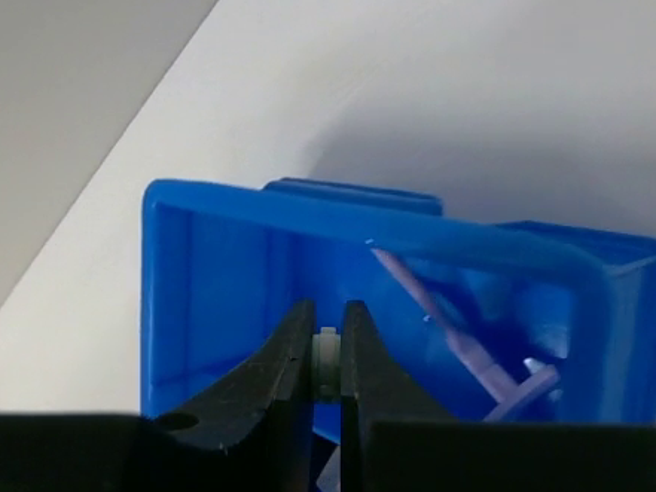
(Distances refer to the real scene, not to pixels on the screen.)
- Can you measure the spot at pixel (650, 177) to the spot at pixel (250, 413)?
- Estimated: 0.171 m.
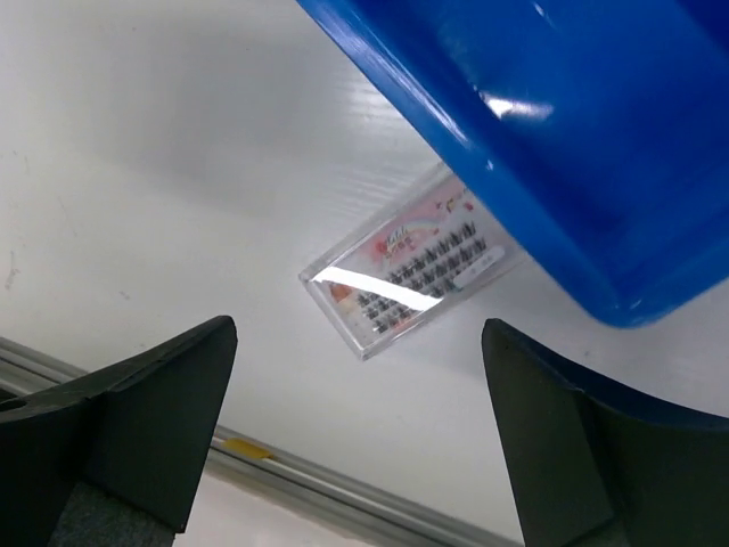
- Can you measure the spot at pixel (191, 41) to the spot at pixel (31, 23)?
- Estimated: 0.126 m.
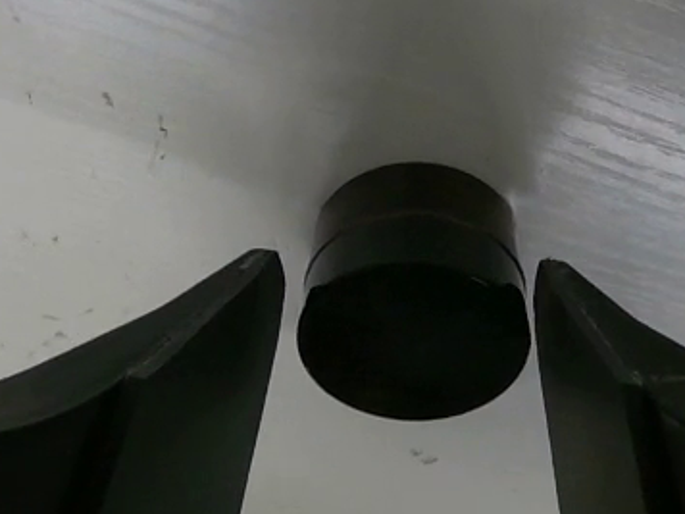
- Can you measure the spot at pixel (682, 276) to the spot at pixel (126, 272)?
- Estimated: 0.129 m.
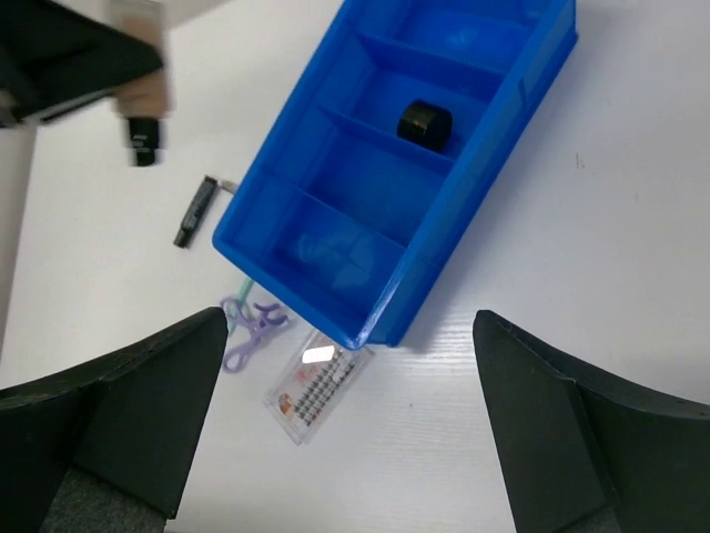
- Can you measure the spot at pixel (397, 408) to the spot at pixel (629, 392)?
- Estimated: 0.339 m.
